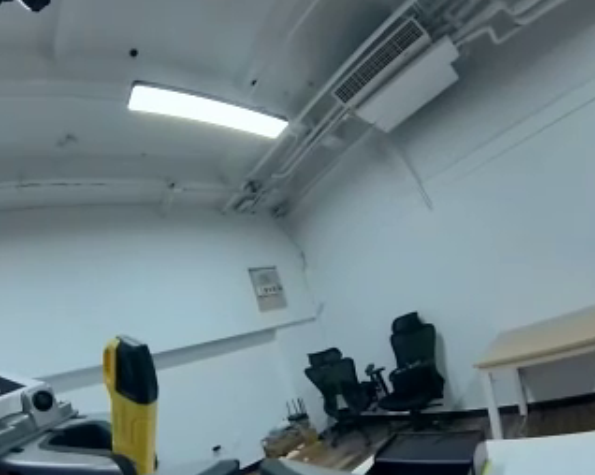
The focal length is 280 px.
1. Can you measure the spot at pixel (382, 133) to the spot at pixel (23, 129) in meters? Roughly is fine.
3.1
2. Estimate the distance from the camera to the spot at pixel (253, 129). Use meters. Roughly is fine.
2.1
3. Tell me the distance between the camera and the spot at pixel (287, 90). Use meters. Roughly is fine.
2.6
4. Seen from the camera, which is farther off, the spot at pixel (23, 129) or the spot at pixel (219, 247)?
spot at pixel (219, 247)
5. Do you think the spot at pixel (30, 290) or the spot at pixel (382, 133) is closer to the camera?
spot at pixel (30, 290)
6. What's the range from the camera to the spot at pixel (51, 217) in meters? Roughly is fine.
2.0
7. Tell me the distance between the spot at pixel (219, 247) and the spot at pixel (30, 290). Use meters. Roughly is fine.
1.9
